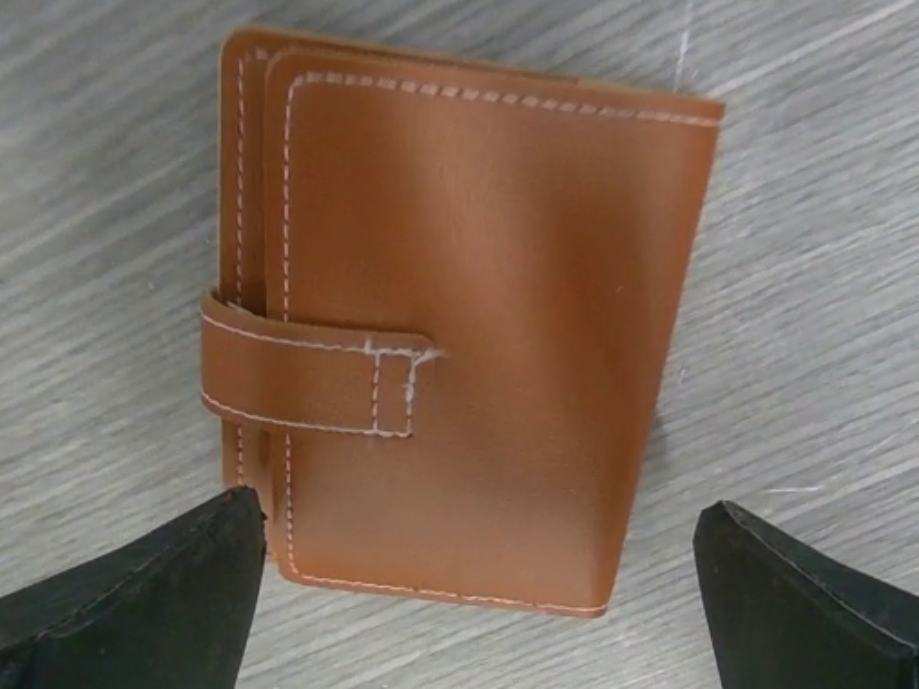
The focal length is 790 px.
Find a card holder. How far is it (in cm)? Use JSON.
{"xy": [464, 196], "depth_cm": 12.7}
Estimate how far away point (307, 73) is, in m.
0.118
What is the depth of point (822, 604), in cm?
9.4
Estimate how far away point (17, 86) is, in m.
0.130
